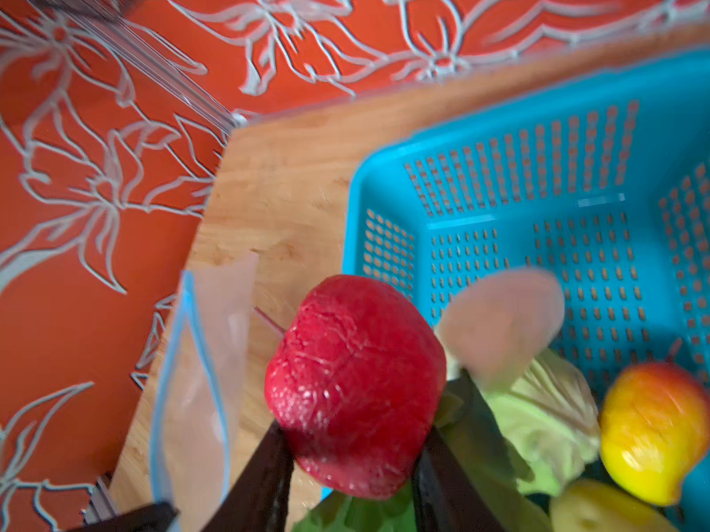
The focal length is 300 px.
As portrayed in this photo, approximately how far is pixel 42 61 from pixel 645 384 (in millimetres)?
819

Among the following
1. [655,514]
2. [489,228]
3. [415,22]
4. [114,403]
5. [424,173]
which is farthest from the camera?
[114,403]

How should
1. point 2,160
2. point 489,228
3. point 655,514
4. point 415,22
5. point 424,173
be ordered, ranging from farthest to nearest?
point 2,160 > point 415,22 > point 489,228 > point 424,173 > point 655,514

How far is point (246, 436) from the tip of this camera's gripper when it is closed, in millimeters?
394

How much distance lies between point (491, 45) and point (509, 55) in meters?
0.025

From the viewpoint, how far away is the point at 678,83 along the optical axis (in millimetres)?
172

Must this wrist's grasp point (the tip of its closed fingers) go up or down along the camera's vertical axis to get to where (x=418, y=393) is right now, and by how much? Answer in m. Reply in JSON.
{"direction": "up", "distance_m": 0.018}

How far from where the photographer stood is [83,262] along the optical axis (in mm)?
529

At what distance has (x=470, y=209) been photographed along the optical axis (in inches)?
12.25

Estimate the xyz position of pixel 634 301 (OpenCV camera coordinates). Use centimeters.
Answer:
(22.1, 2.6, 23.8)

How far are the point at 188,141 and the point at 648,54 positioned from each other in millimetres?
747

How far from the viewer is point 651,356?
228 millimetres

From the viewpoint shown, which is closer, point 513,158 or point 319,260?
point 513,158

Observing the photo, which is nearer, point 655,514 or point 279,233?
point 655,514

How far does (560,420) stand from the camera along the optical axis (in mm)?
185

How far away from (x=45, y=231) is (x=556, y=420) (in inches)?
28.17

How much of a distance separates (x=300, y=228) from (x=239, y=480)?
41.9cm

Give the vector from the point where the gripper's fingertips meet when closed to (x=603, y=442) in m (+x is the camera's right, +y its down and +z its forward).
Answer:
(0.165, 0.061, 0.105)

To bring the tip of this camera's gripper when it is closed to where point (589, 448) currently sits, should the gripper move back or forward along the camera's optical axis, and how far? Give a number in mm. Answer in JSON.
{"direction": "forward", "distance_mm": 94}

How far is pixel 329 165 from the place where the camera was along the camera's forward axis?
0.469 metres

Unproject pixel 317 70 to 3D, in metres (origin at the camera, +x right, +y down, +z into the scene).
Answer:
(-0.062, -0.302, 0.481)

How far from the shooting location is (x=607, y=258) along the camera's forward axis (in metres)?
0.253

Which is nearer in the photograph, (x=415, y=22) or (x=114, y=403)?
(x=415, y=22)

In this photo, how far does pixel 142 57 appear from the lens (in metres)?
0.544

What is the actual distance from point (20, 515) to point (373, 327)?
80.3 cm

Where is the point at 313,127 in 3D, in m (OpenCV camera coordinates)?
(-0.073, -0.228, 0.514)

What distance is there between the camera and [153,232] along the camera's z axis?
0.613 m
